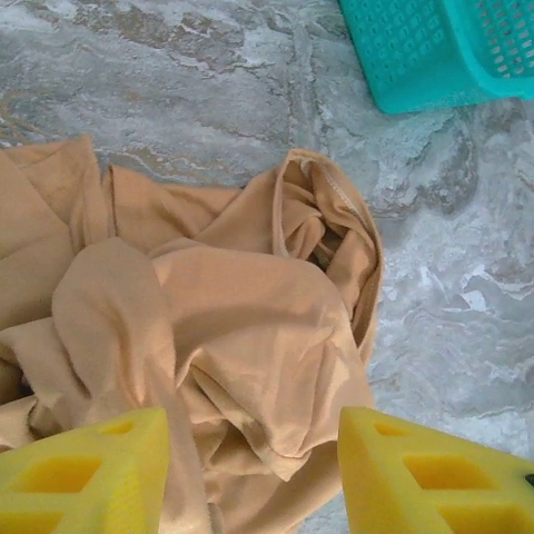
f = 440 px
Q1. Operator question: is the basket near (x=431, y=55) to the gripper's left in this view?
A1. No.

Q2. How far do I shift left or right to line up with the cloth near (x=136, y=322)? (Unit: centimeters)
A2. Taken left-right from the claw, the cloth near (x=136, y=322) is located 4.4cm to the left.

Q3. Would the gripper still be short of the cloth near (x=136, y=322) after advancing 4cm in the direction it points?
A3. Yes.

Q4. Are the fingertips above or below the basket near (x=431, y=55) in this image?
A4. The fingertips appear below the basket near (x=431, y=55) in the image.

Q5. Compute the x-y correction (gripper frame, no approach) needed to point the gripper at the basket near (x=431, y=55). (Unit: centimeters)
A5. The sideways and vertical offset from the gripper's axis to the basket near (x=431, y=55) is 12.7cm to the right and 7.6cm up.

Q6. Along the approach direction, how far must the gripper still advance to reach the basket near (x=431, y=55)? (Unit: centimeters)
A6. Along the tool axis, the basket near (x=431, y=55) sits beyond the tool tip by 27.8cm.

